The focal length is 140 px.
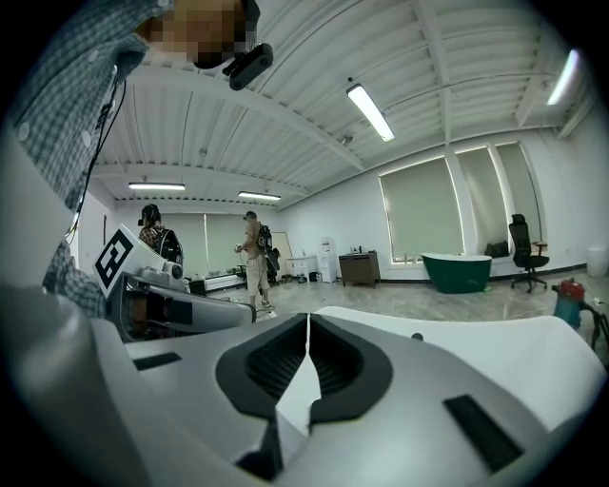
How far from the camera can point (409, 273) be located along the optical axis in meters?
2.70

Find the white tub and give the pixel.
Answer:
(533, 358)

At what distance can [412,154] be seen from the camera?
2454mm

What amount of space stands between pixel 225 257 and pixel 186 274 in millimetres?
1335

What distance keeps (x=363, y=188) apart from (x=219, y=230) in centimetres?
456.8

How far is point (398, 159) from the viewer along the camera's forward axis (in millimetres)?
2681

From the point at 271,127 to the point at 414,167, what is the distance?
9.716 ft

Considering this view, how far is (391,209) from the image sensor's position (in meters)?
2.95

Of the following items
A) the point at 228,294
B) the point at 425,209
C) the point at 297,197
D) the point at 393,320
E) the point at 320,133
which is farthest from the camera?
the point at 297,197

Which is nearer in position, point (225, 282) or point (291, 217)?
point (225, 282)

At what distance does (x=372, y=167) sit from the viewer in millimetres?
2940

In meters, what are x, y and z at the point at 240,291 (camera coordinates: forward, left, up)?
(3.800, 1.965, -1.470)

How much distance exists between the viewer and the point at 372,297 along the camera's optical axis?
2.44 meters

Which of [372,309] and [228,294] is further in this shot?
[228,294]

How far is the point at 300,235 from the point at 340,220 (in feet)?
5.22

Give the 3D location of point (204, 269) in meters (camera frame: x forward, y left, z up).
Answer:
(3.926, 3.307, -0.914)

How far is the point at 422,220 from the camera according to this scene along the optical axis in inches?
99.91

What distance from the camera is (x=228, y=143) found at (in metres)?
1.89
